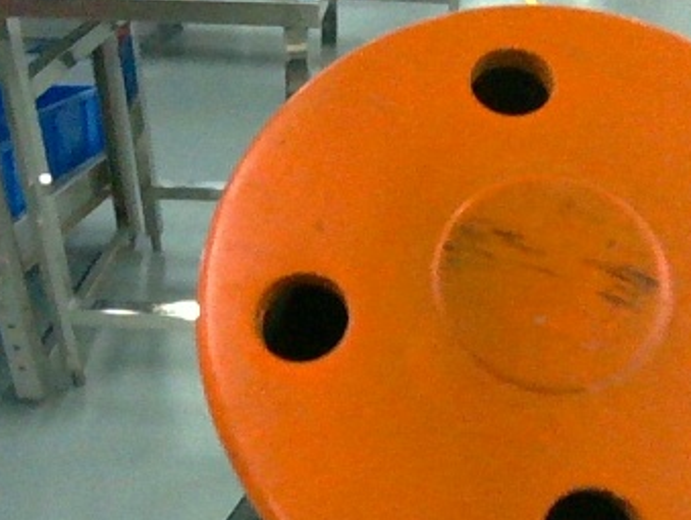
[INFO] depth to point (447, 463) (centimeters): 7.3
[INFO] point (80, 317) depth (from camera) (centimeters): 160.0
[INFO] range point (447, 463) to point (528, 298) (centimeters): 1.7
